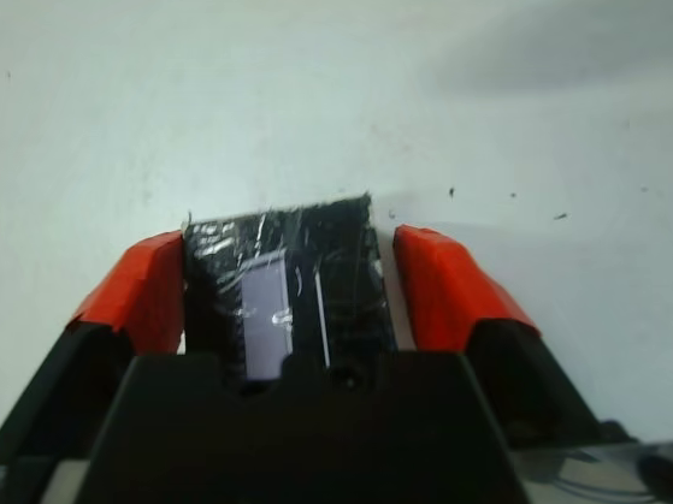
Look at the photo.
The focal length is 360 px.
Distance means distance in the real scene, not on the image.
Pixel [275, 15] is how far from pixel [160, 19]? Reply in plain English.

My estimate is 5.3cm.

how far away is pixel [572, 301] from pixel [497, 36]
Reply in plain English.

Estimated: 9.5cm.

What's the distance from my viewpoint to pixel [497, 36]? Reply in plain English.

I'd estimate 13.9cm.

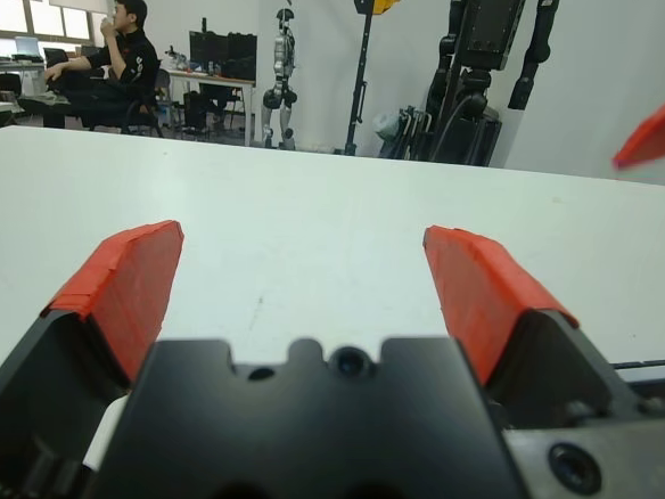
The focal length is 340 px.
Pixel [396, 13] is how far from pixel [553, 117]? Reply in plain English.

My estimate is 131.0cm.

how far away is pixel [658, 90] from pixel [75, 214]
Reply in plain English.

Estimated: 326.2cm.

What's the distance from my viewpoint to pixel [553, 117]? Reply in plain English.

I'd estimate 249.7cm.

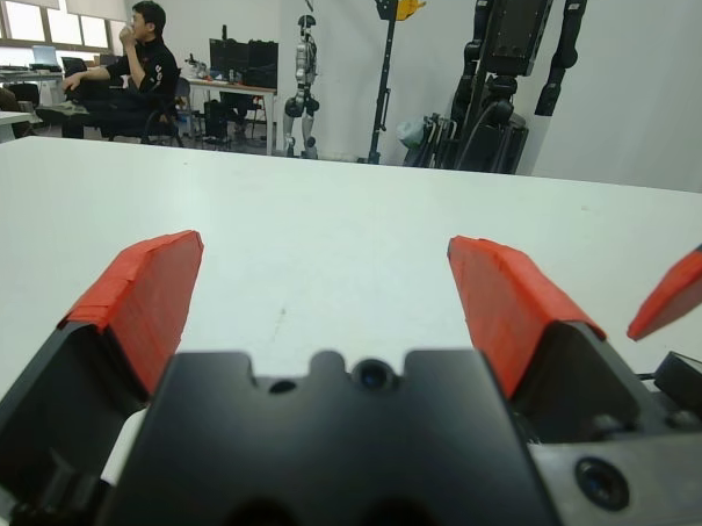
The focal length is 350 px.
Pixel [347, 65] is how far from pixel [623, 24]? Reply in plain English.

My estimate is 174.3cm.

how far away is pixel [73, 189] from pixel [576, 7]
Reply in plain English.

Estimated: 209.6cm.

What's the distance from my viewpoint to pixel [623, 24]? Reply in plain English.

I'd estimate 221.1cm.

